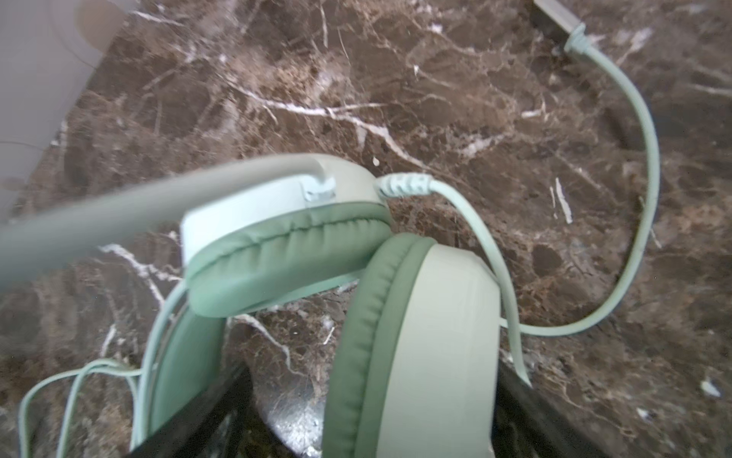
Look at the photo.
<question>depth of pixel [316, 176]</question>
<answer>3.6 in</answer>
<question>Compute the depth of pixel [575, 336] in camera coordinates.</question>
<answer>5.5 in</answer>
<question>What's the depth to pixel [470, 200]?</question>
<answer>6.5 in</answer>
